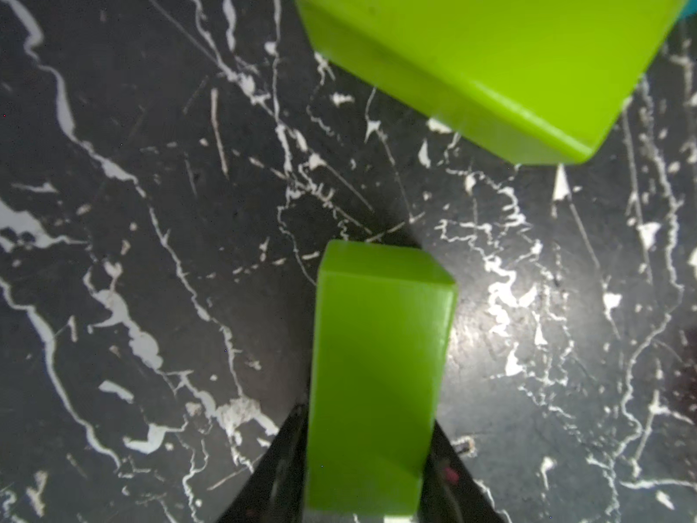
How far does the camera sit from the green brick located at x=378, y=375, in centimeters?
Looks like 6.8 cm.
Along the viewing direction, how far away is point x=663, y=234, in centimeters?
Looks like 8.0 cm.
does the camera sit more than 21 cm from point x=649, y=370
No.
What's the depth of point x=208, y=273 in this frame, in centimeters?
Depth: 8.8 cm.
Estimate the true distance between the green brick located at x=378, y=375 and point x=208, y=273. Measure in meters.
It's about 0.056 m.
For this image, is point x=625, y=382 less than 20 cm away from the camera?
Yes.
